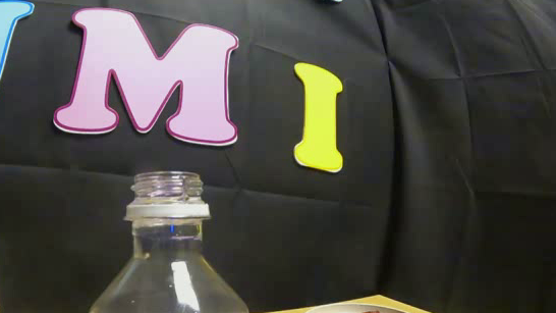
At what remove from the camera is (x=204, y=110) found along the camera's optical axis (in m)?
0.619

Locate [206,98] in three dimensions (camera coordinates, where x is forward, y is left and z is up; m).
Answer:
(0.627, 0.131, 0.130)

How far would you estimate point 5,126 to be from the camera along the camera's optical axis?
0.392 m

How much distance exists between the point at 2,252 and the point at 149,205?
1.523ft

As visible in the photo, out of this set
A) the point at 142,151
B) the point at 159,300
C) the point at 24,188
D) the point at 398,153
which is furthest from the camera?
the point at 398,153

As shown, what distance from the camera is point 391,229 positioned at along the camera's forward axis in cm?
100.6

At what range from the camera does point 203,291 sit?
0.319 ft

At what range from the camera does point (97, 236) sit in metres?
0.458

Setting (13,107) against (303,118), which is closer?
(13,107)

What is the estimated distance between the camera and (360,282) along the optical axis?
89.1cm

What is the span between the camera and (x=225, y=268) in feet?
1.983

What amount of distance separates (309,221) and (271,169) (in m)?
0.173

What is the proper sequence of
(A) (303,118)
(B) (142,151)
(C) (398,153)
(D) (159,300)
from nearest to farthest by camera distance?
(D) (159,300) < (B) (142,151) < (A) (303,118) < (C) (398,153)

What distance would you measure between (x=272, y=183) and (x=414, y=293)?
0.622m

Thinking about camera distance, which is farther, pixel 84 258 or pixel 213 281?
pixel 84 258

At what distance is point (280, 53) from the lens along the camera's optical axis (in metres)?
0.792

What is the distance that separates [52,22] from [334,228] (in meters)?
0.809

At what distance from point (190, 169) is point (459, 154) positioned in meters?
0.809

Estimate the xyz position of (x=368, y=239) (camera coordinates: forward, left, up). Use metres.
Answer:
(0.919, -0.270, -0.254)

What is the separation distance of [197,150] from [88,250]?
0.282 m

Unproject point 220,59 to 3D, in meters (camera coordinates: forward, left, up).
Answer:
(0.667, 0.106, 0.234)

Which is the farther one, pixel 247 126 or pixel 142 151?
pixel 247 126

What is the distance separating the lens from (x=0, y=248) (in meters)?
0.353
